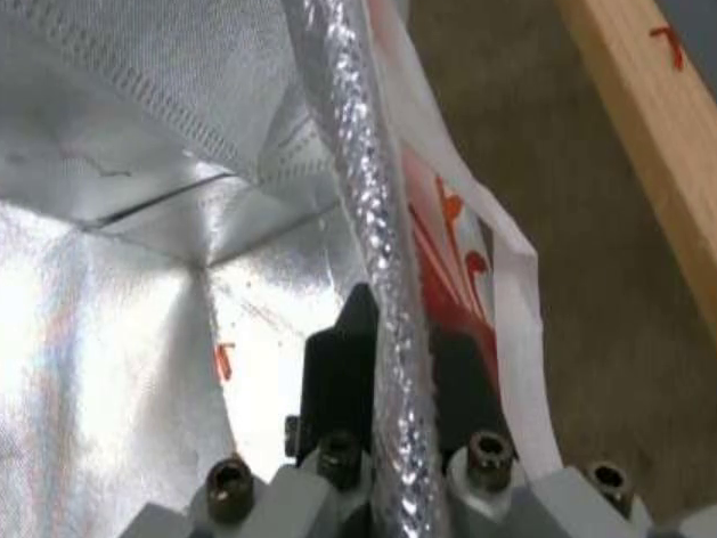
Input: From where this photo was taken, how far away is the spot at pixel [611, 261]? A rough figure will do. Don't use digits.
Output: one thousand eighty-two millimetres
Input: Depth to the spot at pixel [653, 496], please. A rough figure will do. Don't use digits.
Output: eight hundred ninety millimetres
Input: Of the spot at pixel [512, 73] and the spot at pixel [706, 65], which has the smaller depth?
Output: the spot at pixel [706, 65]
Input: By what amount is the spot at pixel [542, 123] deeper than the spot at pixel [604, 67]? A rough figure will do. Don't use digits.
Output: nine hundred forty-three millimetres
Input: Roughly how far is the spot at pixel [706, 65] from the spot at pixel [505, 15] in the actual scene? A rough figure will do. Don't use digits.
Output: one thousand one hundred ninety-one millimetres
